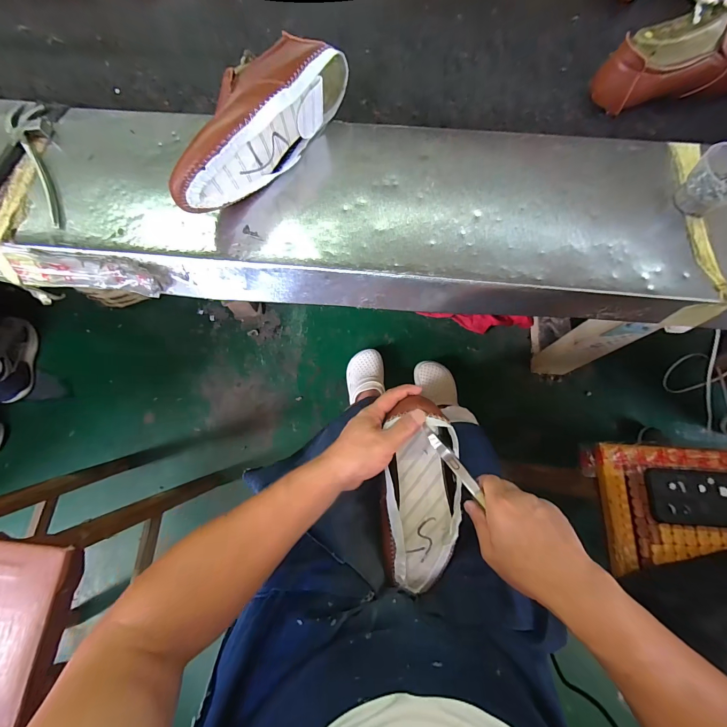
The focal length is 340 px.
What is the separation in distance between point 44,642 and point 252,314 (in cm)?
84.3

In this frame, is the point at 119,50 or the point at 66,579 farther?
the point at 119,50

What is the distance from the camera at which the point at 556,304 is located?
1.260 ft

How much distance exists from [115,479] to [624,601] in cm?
110.0

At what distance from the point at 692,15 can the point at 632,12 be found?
197 millimetres

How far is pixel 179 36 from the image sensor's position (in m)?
0.56

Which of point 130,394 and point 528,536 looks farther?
point 130,394

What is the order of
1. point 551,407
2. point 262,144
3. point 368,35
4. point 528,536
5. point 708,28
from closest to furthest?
point 528,536, point 262,144, point 708,28, point 368,35, point 551,407

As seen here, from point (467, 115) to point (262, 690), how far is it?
0.75m

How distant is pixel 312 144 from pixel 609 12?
0.56 m

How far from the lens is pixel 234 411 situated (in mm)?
1061

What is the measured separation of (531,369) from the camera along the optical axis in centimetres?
103.0

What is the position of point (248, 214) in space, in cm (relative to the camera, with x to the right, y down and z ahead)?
(-14.4, -18.7, 42.5)

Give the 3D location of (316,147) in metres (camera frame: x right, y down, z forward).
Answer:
(-0.063, -0.288, 0.453)

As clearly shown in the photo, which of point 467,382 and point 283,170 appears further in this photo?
point 467,382

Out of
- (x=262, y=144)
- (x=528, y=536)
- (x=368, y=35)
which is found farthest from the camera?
(x=368, y=35)

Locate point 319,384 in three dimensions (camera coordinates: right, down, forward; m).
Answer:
(-0.134, 0.065, 1.047)

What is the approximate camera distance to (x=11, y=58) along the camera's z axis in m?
0.56

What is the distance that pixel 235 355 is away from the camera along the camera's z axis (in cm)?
110.3

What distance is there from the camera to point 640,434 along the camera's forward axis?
99.7cm

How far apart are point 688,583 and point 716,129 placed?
653 mm

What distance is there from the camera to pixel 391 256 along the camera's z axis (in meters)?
0.39

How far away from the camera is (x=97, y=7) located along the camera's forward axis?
1.959ft
